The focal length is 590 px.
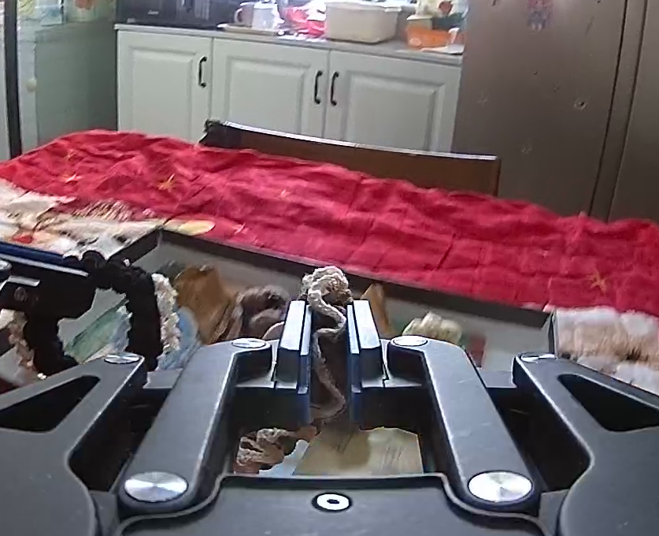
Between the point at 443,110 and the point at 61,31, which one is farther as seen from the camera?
the point at 61,31

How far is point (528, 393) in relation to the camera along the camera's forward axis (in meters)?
0.084

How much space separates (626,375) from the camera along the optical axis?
38.8cm

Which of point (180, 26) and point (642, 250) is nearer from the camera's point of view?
point (642, 250)

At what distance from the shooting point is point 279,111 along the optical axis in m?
1.975

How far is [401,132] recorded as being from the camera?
186.0cm

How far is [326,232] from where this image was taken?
57.7 cm

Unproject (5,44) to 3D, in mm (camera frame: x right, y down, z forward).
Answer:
(-1125, -727, 1691)

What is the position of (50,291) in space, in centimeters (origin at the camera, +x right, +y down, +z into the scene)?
(-10.1, 1.1, 19.7)

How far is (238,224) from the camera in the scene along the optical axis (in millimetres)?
583

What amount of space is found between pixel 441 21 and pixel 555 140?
709 mm

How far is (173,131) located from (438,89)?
1.025 meters

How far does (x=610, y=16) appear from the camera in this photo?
1.198m

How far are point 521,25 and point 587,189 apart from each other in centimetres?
44.9

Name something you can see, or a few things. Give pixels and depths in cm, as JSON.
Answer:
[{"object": "black scrunchie", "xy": [139, 313], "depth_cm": 22.6}, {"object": "box", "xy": [177, 239], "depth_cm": 47.2}]

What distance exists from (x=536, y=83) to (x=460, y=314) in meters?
1.117

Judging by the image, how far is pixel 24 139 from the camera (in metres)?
1.991

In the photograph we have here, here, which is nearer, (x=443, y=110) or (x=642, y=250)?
(x=642, y=250)
